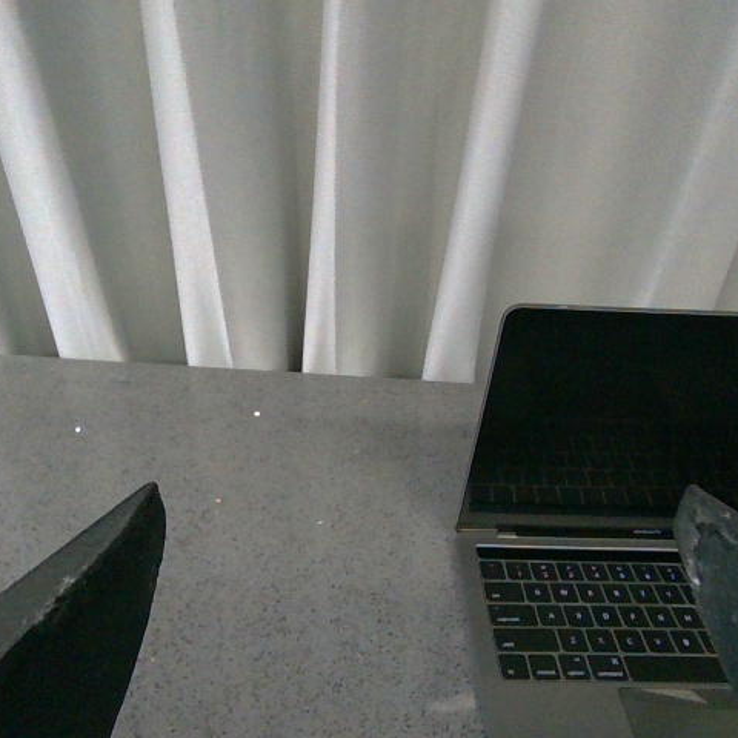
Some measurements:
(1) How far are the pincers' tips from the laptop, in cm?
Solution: 34.5 centimeters
